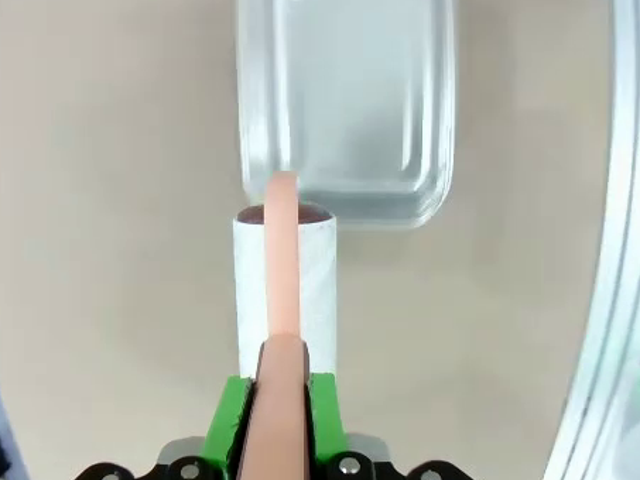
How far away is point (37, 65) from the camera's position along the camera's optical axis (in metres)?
0.385

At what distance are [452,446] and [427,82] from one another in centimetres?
29.8

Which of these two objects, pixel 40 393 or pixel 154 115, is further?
pixel 40 393

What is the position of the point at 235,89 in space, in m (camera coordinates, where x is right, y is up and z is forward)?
(-0.061, 0.112, 0.366)

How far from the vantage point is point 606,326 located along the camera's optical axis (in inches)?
19.88

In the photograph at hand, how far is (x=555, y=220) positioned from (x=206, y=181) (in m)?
0.263

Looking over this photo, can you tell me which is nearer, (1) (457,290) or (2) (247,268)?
(2) (247,268)

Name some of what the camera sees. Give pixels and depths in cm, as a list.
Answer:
- steel pan [345,71]: 34.7 cm

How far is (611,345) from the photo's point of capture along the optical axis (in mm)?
509

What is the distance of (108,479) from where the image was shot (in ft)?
0.309

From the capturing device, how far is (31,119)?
1.311 ft

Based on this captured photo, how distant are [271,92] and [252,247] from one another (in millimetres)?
169

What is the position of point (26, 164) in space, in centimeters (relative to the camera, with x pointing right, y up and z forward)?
(-26.7, 7.3, 41.4)

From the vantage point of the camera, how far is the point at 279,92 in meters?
0.334

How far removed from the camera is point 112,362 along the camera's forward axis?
1.490 feet

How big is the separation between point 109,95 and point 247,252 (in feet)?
0.876

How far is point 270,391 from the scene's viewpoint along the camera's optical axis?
0.447ft

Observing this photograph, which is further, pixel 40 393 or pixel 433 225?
pixel 40 393
